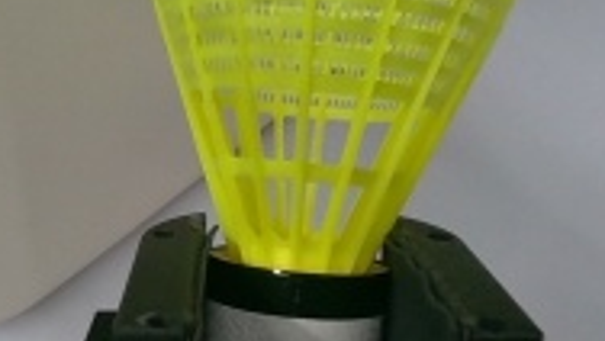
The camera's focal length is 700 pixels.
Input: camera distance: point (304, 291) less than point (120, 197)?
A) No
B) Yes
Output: B)
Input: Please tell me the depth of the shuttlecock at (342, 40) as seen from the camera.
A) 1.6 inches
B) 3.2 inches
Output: B)
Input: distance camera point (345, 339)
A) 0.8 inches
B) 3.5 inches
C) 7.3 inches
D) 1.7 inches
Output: B)
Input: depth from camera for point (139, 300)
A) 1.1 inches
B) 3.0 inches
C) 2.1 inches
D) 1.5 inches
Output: B)
